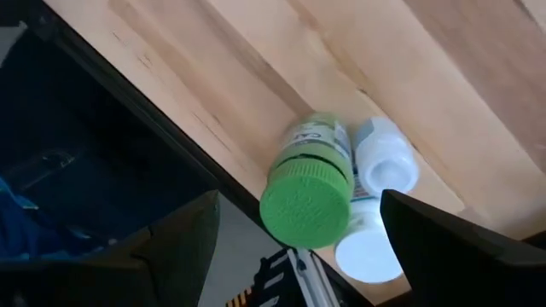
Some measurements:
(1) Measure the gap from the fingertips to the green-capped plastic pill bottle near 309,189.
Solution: Looks like 17 mm.
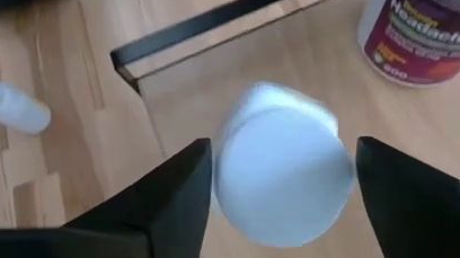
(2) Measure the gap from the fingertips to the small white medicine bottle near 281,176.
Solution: Looks like 12 mm.
